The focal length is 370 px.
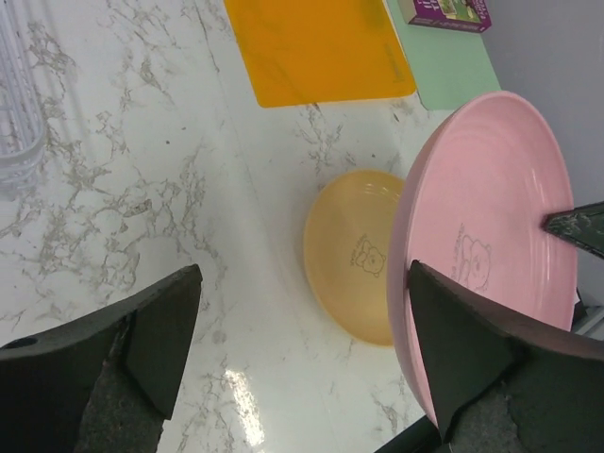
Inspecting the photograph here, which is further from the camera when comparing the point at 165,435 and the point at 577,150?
the point at 577,150

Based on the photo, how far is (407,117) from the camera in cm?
52.1

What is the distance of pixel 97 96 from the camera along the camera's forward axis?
1.083 ft

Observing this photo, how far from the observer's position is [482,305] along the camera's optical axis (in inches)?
3.89

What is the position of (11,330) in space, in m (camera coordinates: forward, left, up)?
(0.264, 0.214, -0.074)

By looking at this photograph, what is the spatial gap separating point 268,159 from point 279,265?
114 millimetres

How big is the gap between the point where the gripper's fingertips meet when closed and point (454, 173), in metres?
0.116

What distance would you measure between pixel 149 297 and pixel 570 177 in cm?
75.2

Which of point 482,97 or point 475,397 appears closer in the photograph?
point 475,397

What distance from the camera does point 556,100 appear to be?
637 mm

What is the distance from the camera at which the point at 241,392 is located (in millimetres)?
329

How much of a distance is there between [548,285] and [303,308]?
0.215 metres

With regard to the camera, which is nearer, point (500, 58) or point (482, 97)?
point (482, 97)

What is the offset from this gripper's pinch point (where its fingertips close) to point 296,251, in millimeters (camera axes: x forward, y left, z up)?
(239, 10, -6)

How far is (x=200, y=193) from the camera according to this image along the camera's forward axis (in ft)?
1.162

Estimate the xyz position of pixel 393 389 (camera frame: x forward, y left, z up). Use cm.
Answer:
(40.5, -9.4, -17.8)

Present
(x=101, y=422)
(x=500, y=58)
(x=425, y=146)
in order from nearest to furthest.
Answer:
(x=101, y=422) → (x=425, y=146) → (x=500, y=58)

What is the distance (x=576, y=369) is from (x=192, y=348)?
0.309 meters

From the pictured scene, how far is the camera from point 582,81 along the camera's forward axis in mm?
602

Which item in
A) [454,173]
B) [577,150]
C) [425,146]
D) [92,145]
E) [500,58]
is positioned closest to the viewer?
[425,146]

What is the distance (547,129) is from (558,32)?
0.532 meters

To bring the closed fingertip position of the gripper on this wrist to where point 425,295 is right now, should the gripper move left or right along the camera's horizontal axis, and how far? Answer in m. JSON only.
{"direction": "right", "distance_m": 0.043}

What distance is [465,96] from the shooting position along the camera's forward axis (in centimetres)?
60.0

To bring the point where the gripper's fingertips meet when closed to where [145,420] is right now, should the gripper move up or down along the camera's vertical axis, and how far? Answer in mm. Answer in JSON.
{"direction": "down", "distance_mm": 33}

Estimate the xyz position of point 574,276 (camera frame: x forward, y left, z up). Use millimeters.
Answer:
(269, -197, -35)

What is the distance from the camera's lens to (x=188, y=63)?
0.380 metres

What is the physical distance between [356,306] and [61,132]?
321mm
